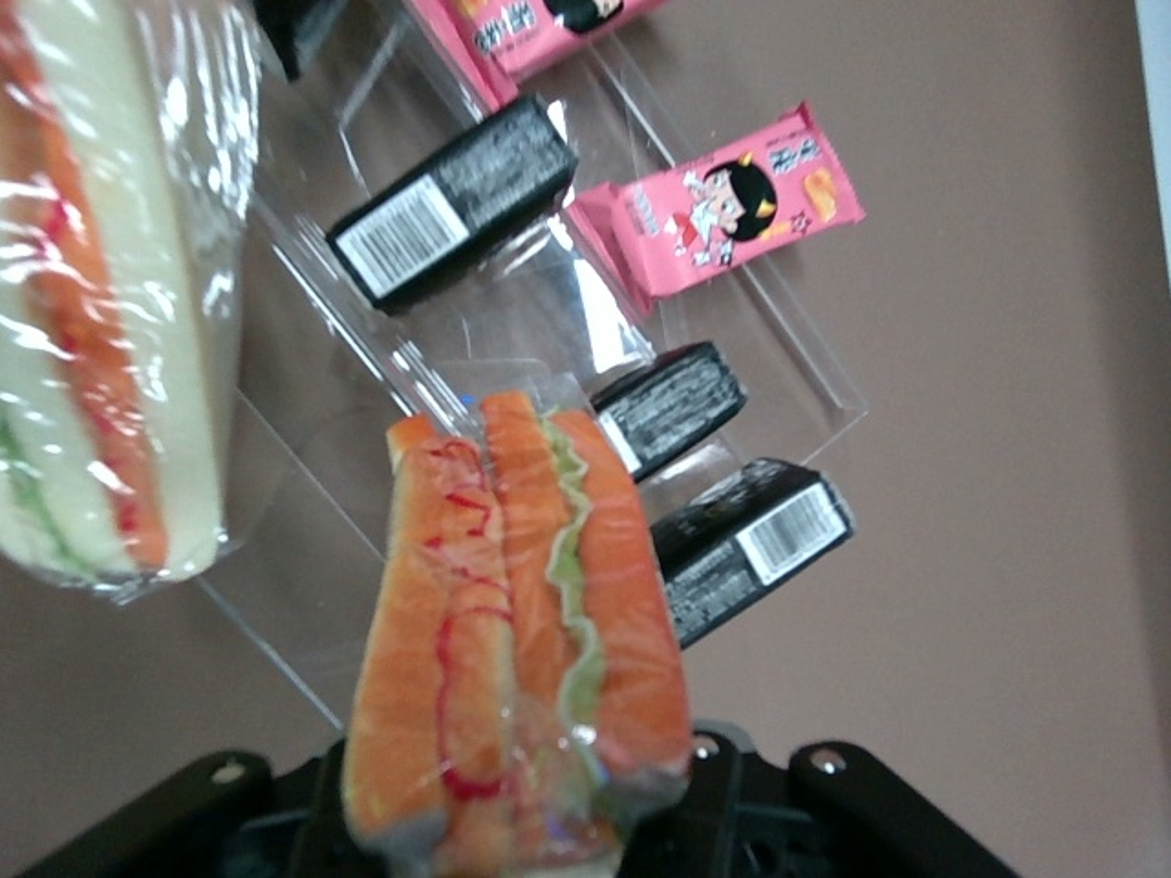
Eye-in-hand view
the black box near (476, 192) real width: 3.0 cm
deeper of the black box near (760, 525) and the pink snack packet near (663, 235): the pink snack packet
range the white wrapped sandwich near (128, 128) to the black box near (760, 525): 18.4 cm
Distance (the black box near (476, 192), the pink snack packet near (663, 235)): 10.7 cm
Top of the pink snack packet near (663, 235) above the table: 6.7 cm
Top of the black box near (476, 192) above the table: 14.3 cm
